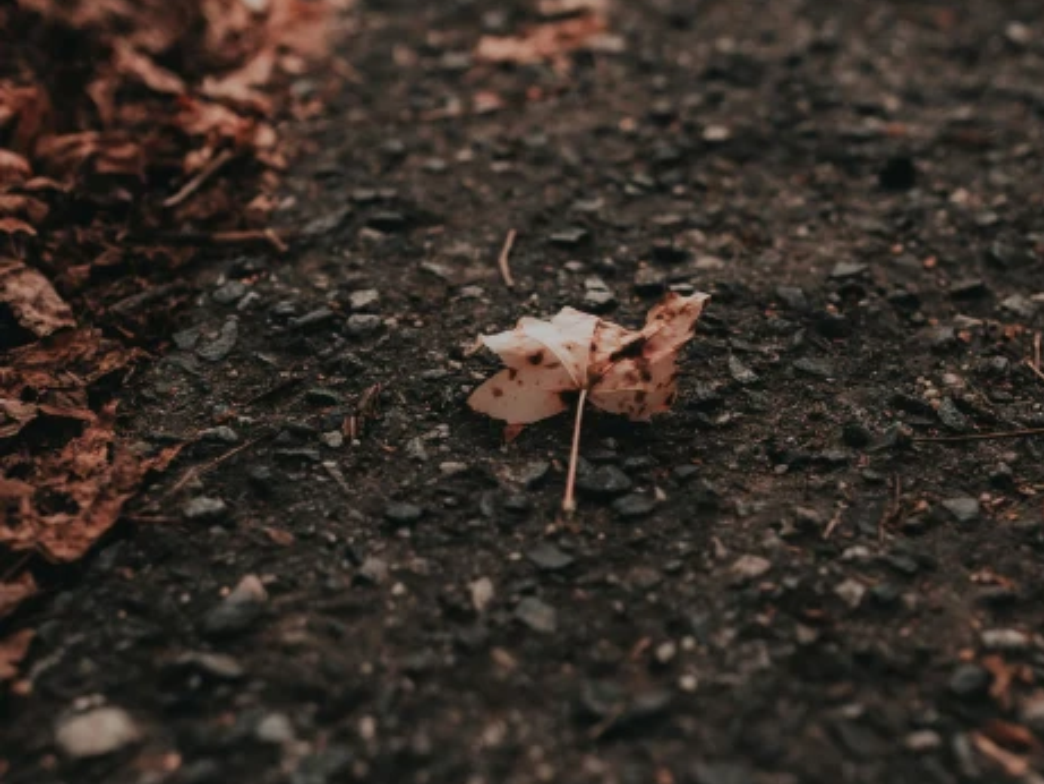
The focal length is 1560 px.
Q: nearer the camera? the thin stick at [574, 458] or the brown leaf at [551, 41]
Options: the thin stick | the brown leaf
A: the thin stick
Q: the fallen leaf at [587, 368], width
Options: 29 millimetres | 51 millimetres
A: 51 millimetres
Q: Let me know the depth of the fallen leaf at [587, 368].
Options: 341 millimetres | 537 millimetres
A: 341 millimetres
